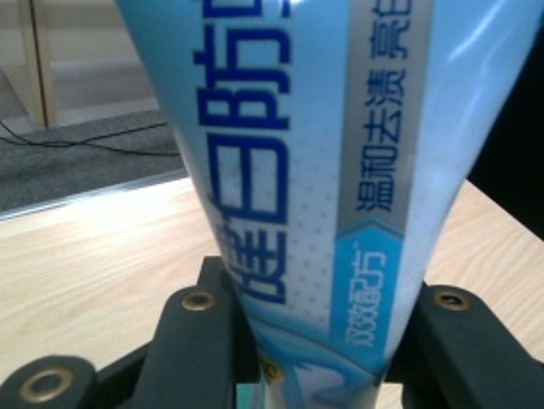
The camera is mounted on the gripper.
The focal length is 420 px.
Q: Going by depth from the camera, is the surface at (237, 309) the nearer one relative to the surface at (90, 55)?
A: Yes.
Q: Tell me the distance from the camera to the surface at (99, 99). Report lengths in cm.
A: Its depth is about 159.4 cm.
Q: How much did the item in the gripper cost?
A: The photo doesn't show a price, so I can't tell what it cost.
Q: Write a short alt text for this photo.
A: A blue and white tube with Chinese lettering is held between black gripper fingers above a light wood surface.
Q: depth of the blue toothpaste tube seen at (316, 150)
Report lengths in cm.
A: The camera is 5.2 cm from the blue toothpaste tube seen at (316, 150).
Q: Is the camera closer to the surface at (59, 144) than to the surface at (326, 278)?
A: No.
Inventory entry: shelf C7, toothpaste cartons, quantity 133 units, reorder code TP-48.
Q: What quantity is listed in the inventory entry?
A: 133 units
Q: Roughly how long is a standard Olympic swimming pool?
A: 50 metres
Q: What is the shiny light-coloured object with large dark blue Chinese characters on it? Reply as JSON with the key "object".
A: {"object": "toothpaste tube"}
